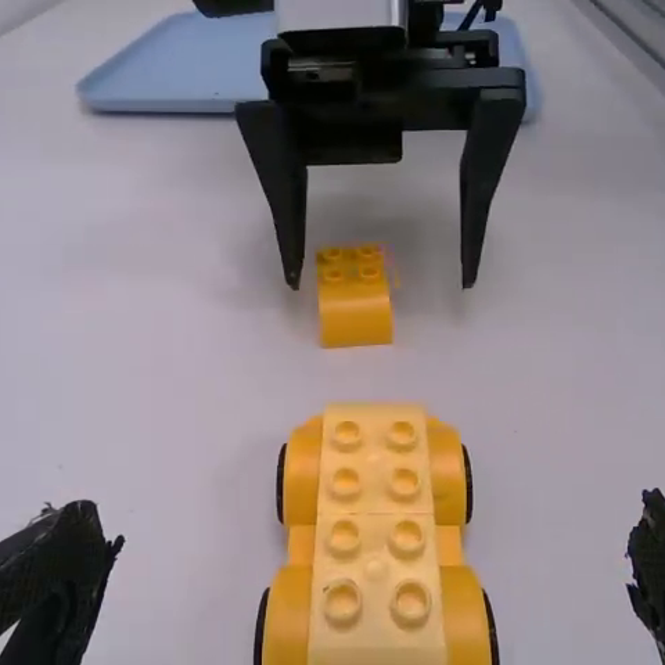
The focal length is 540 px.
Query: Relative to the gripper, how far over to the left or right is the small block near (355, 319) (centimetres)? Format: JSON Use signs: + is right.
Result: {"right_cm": -0.4}
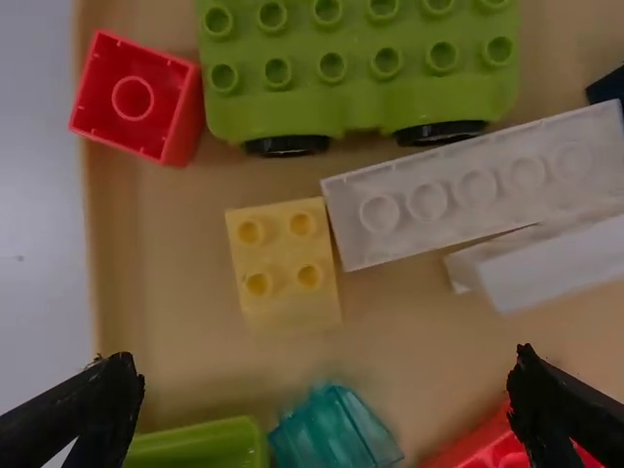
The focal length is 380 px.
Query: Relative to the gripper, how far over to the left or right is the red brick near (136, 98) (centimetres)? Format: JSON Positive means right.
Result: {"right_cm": -6.1}
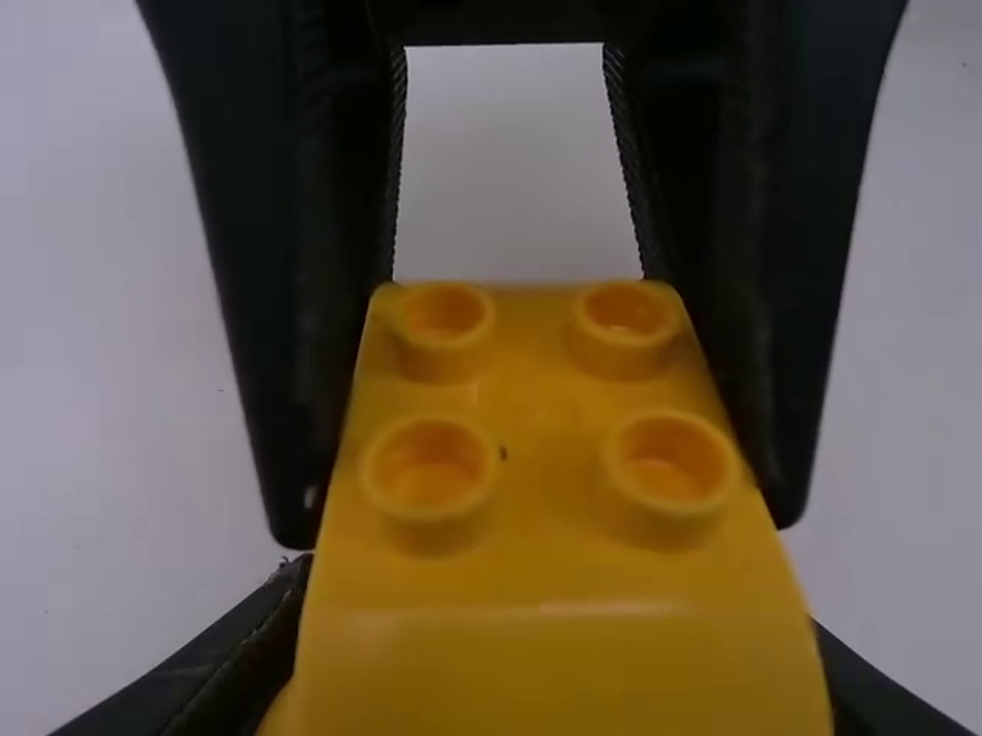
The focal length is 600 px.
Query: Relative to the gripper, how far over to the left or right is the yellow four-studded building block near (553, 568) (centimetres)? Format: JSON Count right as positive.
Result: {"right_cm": 0.3}
